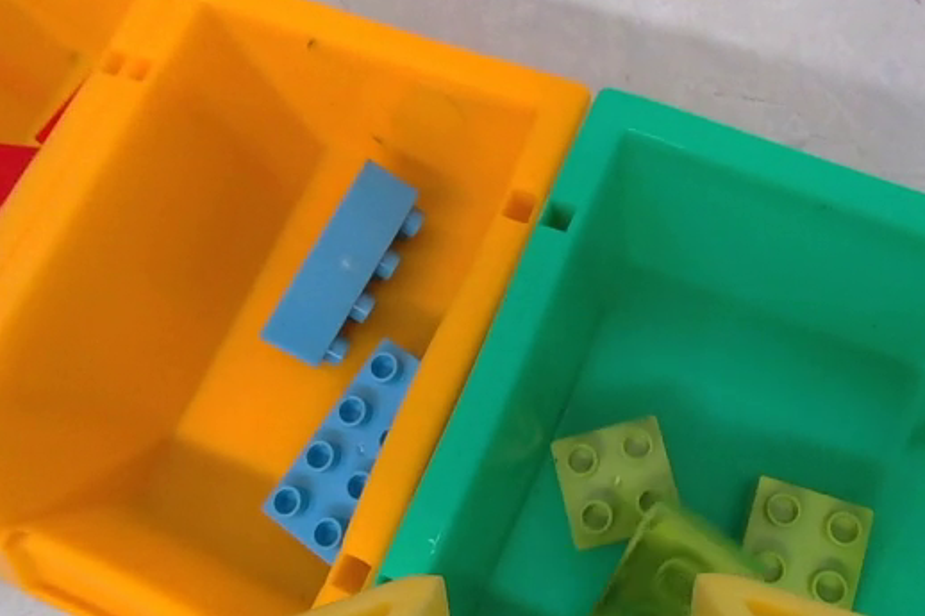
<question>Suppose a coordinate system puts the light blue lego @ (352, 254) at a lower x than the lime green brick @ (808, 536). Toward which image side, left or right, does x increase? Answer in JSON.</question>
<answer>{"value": "right"}</answer>
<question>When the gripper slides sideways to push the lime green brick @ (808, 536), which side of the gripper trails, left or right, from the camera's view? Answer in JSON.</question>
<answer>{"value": "left"}</answer>
